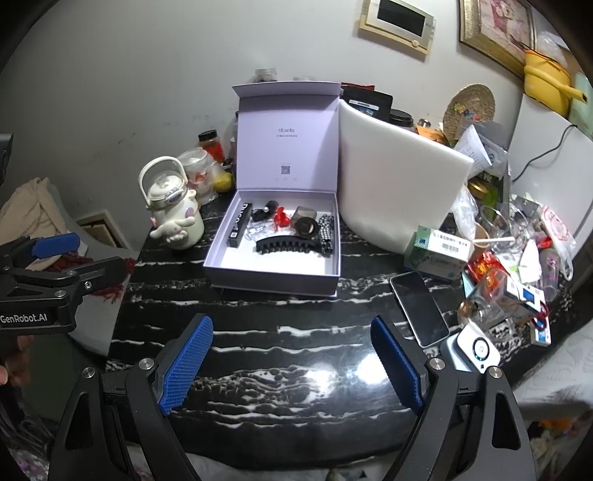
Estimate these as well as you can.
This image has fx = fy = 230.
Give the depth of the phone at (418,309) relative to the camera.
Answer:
34.8 centimetres
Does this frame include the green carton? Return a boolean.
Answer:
True
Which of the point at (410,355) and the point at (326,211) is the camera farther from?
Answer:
The point at (326,211)
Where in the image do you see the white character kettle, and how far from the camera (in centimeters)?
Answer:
(172,211), 37.7 centimetres
